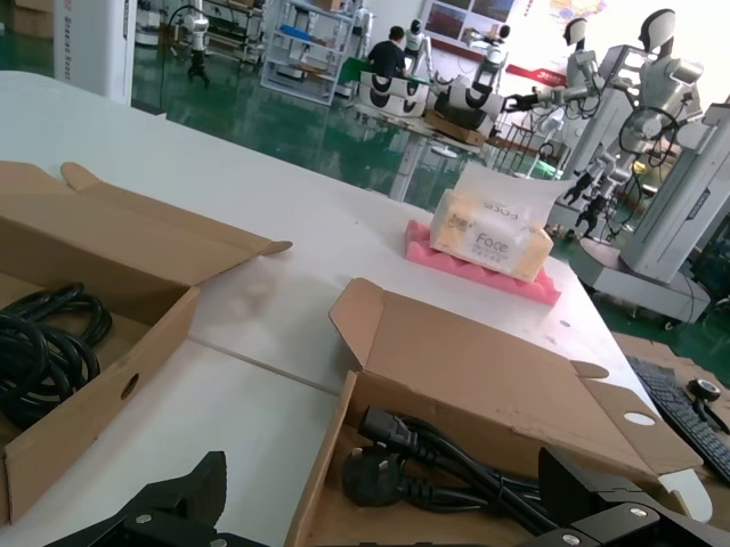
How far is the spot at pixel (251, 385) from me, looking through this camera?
Around 0.35m.
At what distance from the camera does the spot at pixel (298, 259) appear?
Around 0.56m.
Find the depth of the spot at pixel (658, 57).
2.17m from the camera.
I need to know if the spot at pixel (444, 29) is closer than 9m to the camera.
yes
